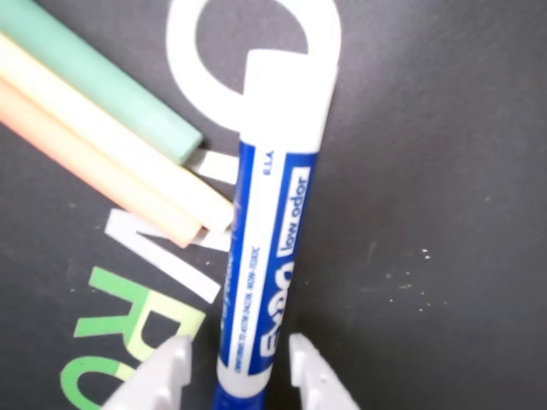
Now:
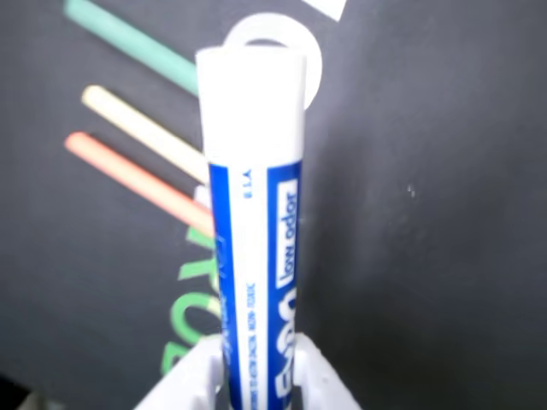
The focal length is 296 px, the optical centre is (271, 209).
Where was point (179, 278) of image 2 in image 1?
[76, 334]
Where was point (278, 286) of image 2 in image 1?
on the gripper
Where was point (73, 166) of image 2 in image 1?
out of view
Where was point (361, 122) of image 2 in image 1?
[378, 154]
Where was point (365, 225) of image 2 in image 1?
[356, 291]
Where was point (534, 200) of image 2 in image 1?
out of view
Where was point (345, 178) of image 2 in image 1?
[342, 227]
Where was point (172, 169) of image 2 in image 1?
[69, 180]
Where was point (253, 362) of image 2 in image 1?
moved
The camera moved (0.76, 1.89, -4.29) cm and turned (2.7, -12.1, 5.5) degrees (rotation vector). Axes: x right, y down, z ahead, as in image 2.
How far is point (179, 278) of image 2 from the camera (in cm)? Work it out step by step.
Same point in image 1: (76, 334)
Lens distortion: small
With the camera's turn undone = (76, 334) rotated by (-2.7, 12.1, -5.5) degrees = (165, 351)
Shift in y = 351 - 278 = 73 px
Pixels from centre = 351 - 209 = 142 px
Depth = (focal length * move down - pixels from centre * move ahead) / shift = (296 * 1.89 - 142 * (-4.29)) / 73 = (559.44 - (-609.18)) / 73 = 1168.62 / 73 = 16.0 cm
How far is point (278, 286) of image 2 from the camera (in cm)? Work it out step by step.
Same point in image 1: it moves with the camera, so can't triangulate
Estimated depth ≈ 7.2 cm
